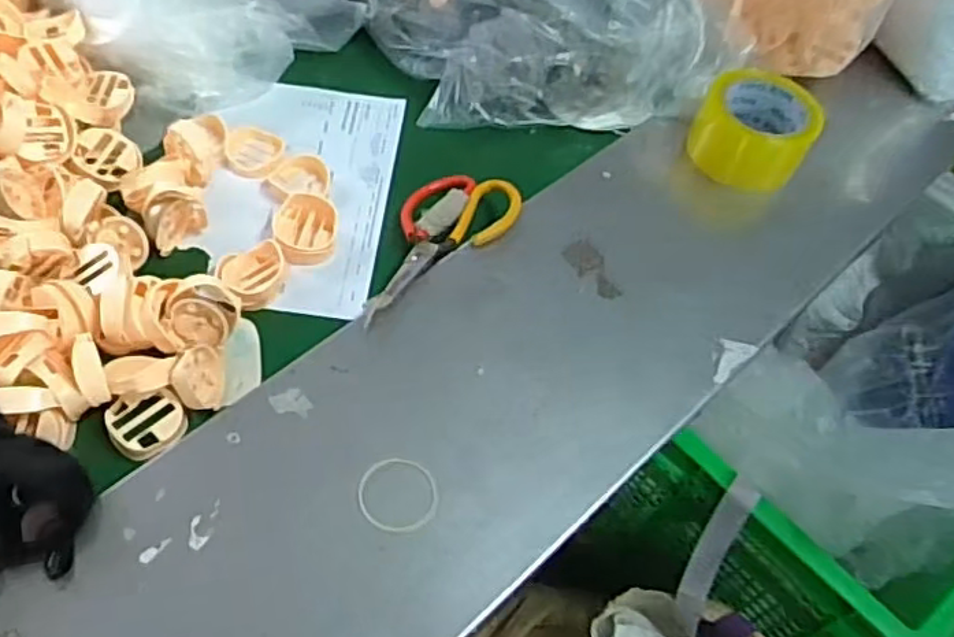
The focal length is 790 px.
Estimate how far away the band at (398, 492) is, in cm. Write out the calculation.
Edge pixels: (356, 496), (440, 496)
Physical size ~ 6.0 cm
Apparent size = 440 - 356 = 84 px
Distance from the camera = focal length * physical size / apparent size = 790 * 6.0 / 84 = 56.4 cm
